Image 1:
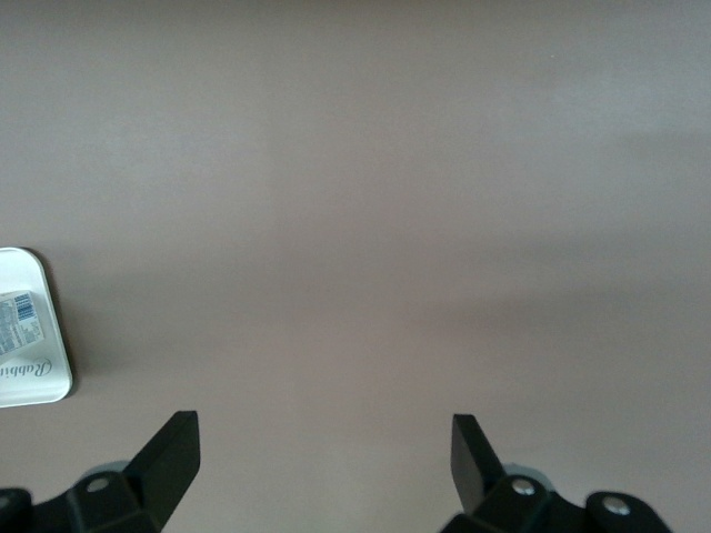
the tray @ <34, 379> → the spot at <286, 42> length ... 0.56 meters
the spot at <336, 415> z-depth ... 0.61 meters
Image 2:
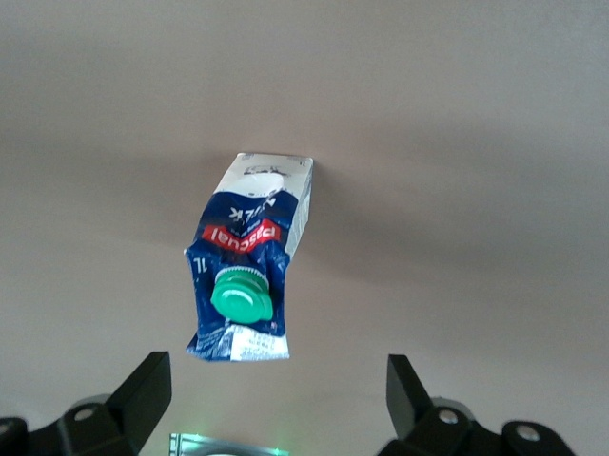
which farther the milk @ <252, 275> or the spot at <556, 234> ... The spot at <556, 234>
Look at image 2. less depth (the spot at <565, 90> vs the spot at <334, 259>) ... The spot at <565, 90>
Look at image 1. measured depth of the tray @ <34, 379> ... 0.59 meters
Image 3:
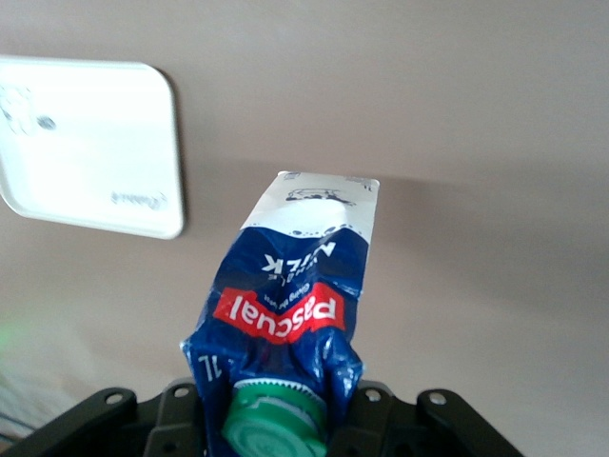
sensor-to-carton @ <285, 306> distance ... 0.14 meters
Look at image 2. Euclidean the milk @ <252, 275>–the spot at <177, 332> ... 0.33 meters
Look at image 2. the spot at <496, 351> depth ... 0.46 meters
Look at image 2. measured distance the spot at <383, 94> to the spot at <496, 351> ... 0.35 meters
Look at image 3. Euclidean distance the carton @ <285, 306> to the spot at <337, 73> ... 0.31 meters
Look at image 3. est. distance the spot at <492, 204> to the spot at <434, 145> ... 0.09 meters
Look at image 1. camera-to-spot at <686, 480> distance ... 0.63 meters
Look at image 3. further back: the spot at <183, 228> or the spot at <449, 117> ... The spot at <183, 228>
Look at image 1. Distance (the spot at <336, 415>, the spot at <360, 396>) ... 0.05 meters
